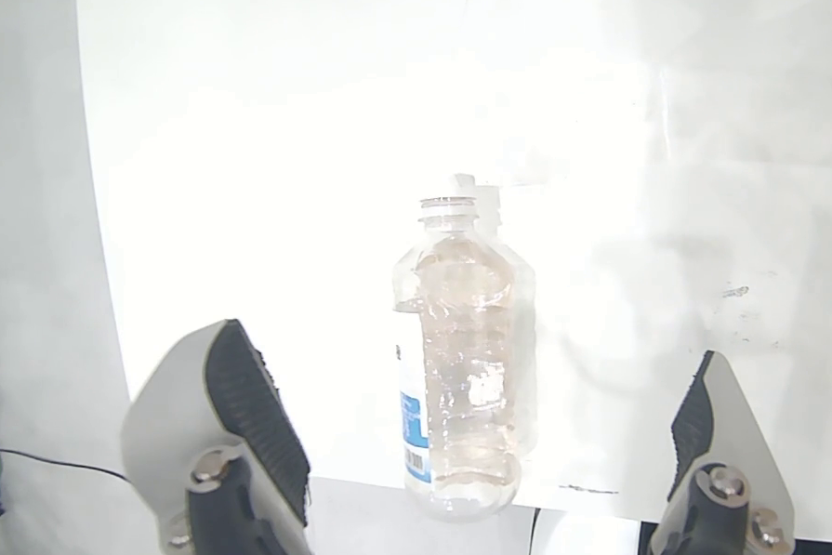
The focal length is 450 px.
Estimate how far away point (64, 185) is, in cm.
104.9
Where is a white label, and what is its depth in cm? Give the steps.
Location: (410, 345)
Edges: (407, 313), (417, 481)
Apparent size = √((417 − 407)² + (481 − 313)²) = 168 px
Physical size ≈ 8.9 cm
Distance from the camera = focal length × physical size ÷ apparent size = 450 × 8.9 ÷ 168 = 23.8 cm
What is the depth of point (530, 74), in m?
0.23
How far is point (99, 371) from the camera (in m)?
1.15
